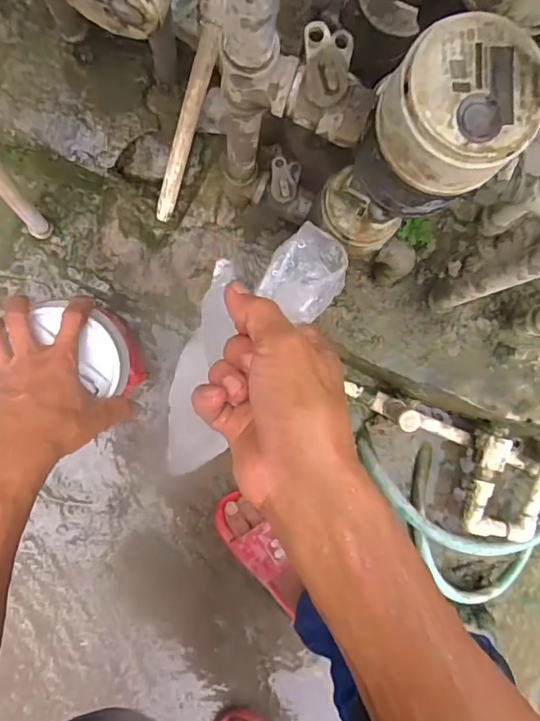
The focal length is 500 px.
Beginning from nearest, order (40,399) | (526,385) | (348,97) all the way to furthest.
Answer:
(348,97)
(40,399)
(526,385)

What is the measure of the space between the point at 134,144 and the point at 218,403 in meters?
0.47

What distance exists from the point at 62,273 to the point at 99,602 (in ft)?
1.48

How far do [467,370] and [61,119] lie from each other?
586 mm

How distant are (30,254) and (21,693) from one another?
0.60m

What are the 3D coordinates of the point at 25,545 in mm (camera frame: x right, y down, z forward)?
(-325, 247, 659)

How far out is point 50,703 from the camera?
0.68 metres

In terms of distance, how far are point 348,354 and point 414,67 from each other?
41.4 cm

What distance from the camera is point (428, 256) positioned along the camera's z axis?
25.82 inches

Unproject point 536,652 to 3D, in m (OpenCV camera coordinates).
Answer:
(0.502, 0.551, 0.930)

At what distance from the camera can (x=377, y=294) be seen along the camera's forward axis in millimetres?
649

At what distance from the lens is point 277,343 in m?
0.24

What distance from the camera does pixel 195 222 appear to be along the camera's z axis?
0.62 meters

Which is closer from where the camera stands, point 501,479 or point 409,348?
point 409,348

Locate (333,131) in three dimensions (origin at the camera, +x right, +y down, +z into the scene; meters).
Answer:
(0.041, -0.148, 0.330)

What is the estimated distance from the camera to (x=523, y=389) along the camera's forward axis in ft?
2.16

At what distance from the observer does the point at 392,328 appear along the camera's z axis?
0.65m

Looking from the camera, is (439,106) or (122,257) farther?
(122,257)

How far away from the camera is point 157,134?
630 mm

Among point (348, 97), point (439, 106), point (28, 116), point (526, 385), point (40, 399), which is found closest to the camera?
point (439, 106)

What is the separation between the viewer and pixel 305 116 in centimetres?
33.0

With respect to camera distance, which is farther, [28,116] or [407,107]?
[28,116]

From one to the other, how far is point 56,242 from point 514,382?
2.028 ft
